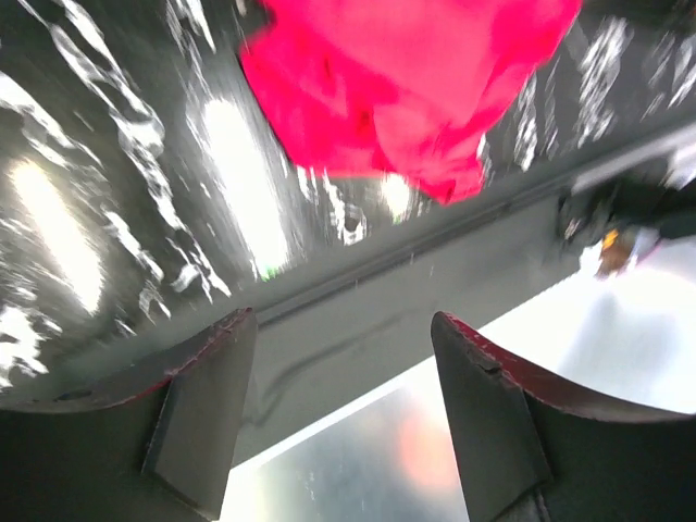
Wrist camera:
Query: How far left or right should I steer the arm to line up with the cloth at (385,86) in centimeters? Return JSON. Positive means right.
Result: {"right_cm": 2.8}
Query: Suppose you drive the end effector forward by 40 cm. Would you still come up short of the cloth at (385,86)? Return JSON.
Result: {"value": false}
